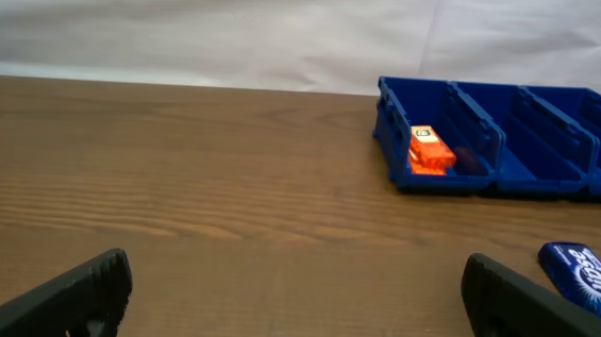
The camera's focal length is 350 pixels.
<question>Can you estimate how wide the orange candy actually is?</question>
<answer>About 4.5 centimetres, judging by the image.</answer>
